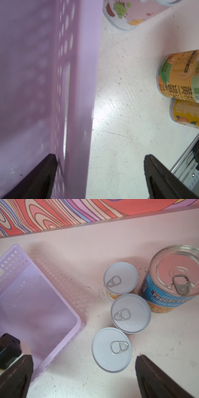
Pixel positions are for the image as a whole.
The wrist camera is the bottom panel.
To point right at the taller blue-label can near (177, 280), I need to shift 6 inches to the right and 1 inch up.
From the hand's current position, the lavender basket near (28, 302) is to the left.
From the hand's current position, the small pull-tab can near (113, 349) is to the right.
